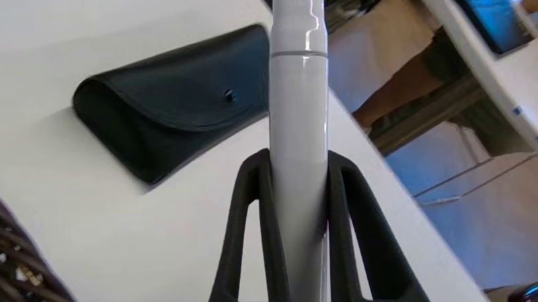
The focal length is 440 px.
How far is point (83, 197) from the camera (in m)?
0.251
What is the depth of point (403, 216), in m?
0.430
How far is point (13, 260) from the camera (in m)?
0.128
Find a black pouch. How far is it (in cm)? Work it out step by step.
Pixel: (162, 107)
Endpoints: (164, 53), (197, 155)
Size in pixels = sqrt((197 - 164)^2 + (155 - 53)^2) = 107 px
Actual size: about 7.3 cm
Distance from the camera = focal length * actual size / size in pixels = 440 * 7.3 / 107 = 30.0 cm
